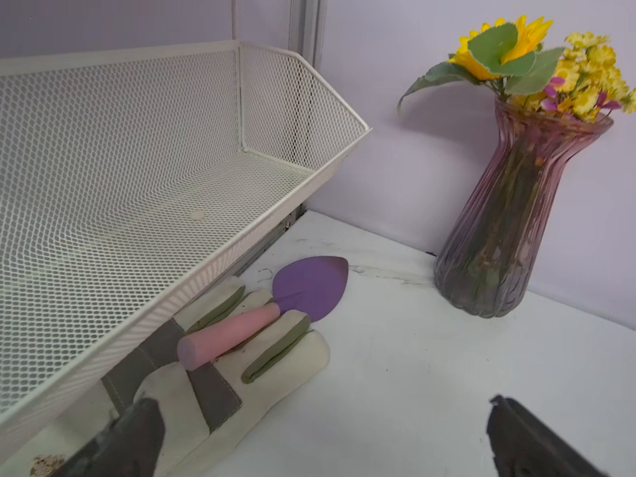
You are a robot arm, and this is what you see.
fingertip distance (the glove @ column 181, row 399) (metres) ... 0.229
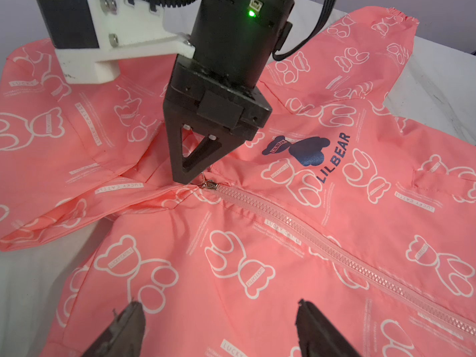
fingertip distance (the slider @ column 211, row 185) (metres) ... 0.141
